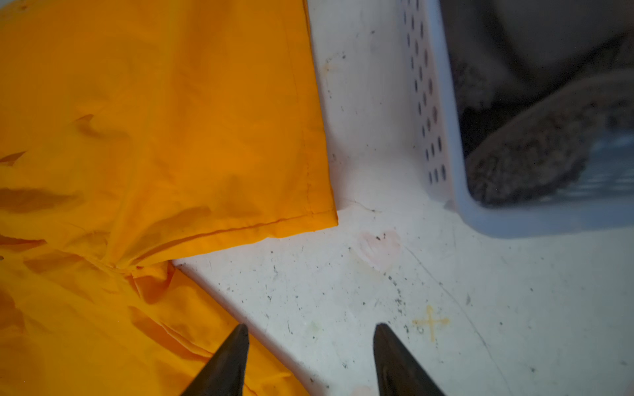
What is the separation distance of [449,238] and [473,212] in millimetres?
88

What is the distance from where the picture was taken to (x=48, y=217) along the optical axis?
239mm

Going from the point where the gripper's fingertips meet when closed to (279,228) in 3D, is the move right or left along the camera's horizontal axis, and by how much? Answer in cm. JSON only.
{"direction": "left", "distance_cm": 2.8}

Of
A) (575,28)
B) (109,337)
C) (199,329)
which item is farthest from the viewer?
(109,337)

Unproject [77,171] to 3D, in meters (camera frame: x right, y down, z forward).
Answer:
(-0.251, -0.039, 0.239)

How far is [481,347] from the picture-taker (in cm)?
16.7

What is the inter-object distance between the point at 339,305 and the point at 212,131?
0.18m

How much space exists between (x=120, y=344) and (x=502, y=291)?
0.38 metres

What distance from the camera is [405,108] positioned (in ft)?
0.57

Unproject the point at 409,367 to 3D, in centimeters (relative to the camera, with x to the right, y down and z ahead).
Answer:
(3.0, 4.5, 6.7)

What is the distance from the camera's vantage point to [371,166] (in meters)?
0.18

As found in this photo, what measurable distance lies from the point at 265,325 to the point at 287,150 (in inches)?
5.98

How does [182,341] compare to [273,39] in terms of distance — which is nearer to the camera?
[273,39]

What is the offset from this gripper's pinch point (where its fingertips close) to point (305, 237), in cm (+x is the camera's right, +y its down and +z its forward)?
(-0.4, -2.7, 10.2)

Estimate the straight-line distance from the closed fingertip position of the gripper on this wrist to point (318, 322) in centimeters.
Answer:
11.1

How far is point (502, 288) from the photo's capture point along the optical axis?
6.41 inches

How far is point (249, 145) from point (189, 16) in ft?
0.38

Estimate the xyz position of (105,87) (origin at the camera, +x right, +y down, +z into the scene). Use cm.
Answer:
(-21.3, -11.8, 23.0)

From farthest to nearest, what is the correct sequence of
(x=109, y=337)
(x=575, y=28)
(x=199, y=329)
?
(x=109, y=337)
(x=199, y=329)
(x=575, y=28)

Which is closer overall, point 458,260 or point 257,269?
point 458,260

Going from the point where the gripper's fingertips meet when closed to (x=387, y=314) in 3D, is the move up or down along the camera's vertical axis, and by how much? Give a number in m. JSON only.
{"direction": "down", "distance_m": 0.031}

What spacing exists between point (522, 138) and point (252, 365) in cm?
24.3

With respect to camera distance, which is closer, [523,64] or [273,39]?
[523,64]

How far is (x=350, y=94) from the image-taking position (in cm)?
18.3

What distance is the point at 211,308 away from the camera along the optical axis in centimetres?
21.6

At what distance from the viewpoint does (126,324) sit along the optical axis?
0.24 metres

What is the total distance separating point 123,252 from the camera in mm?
220
